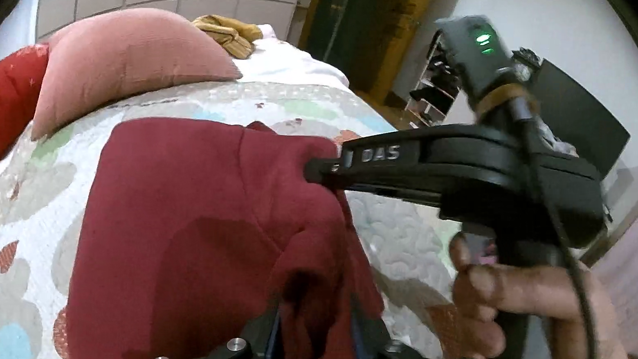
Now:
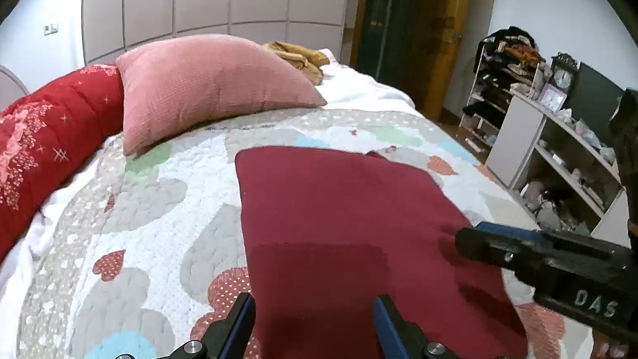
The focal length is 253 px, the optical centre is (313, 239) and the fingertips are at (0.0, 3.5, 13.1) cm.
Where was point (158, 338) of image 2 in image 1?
[31, 330]
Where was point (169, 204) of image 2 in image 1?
[57, 190]
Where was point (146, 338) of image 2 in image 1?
[24, 331]
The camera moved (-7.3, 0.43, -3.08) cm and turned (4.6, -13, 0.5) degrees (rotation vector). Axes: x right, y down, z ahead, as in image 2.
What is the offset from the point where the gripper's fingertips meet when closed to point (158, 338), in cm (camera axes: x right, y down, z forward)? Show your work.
In image 1: (31, 330)
Lens distortion: too large to triangulate
Depth ≈ 15.9 cm
Right of the camera ≈ -12.2 cm
Down from the camera ≈ 7.7 cm
From the fingertips = (right, down, depth) - fingertips = (-12.2, 7.7, 15.9) - (0.0, 3.5, 13.1) = (-12.2, 4.2, 2.8) cm
Between the fingers? no
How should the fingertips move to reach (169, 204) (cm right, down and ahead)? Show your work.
In image 1: (57, 190)
Lens distortion: too large to triangulate
Depth ≈ 26.3 cm
Right of the camera ≈ -17.2 cm
Down from the camera ≈ -4.2 cm
From the fingertips = (right, down, depth) - fingertips = (-17.2, -4.2, 26.3) - (0.0, 3.5, 13.1) = (-17.2, -7.7, 13.2) cm
Between the fingers? no
